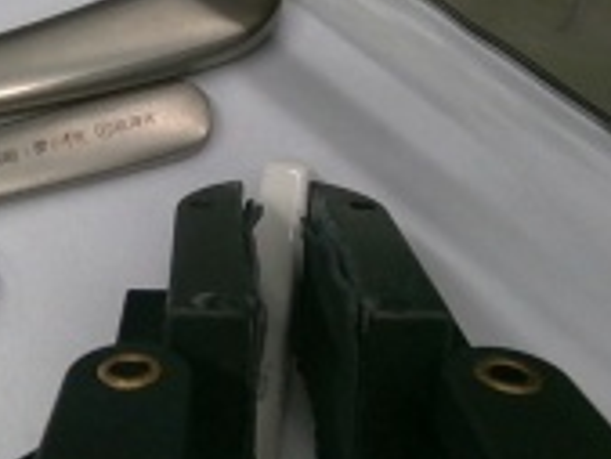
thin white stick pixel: (x=272, y=193)
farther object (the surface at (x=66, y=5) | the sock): Not in frame.
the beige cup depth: Not in this picture.
